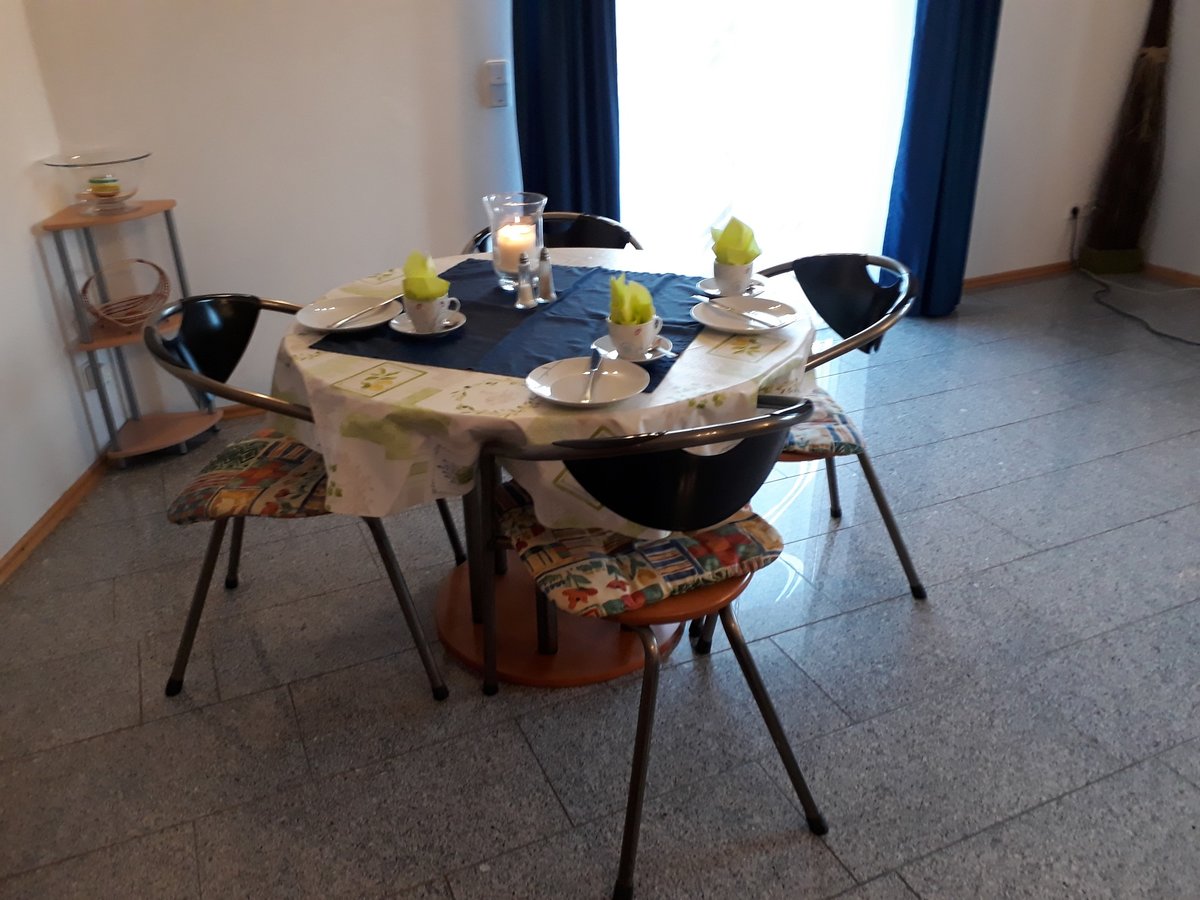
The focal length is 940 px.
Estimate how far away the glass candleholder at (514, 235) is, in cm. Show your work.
Opposite edges: (507, 193), (513, 291)
Actual size ≈ 21.7 cm
Size in pixels = √((513 - 507)² + (291 - 193)²) = 98 px
Depth = focal length × actual size / size in pixels = 940 × 21.7 / 98 = 208.1 cm
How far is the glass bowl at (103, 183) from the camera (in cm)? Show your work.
Opposite edges: (41, 162), (150, 157)
Actual size ≈ 31.6 cm
Size in pixels = √((150 - 41)² + (162 - 157)²) = 109 px
Depth = focal length × actual size / size in pixels = 940 × 31.6 / 109 = 272.5 cm
